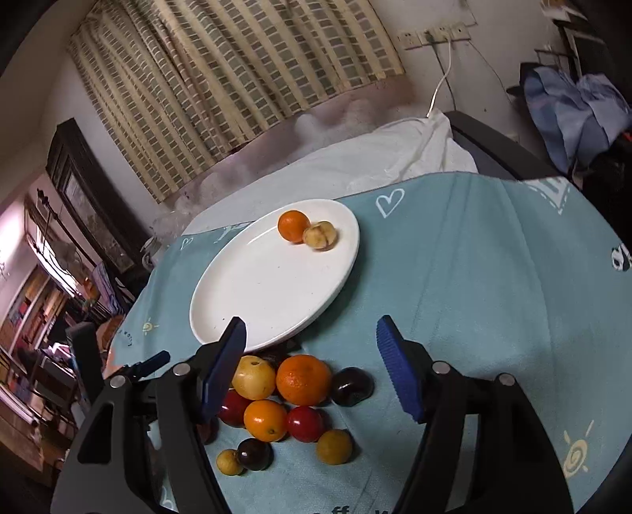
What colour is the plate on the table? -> The plate is white.
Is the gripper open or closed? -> It is open.
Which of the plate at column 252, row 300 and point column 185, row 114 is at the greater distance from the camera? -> That's point column 185, row 114.
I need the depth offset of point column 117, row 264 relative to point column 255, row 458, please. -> Point column 117, row 264 is farther by 134.3 centimeters.
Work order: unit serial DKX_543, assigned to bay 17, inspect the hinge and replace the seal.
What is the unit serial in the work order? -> DKX_543
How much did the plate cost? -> I can't tell what the plate cost from a photo.
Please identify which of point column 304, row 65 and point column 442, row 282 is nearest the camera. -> Point column 442, row 282 is closer to the camera.
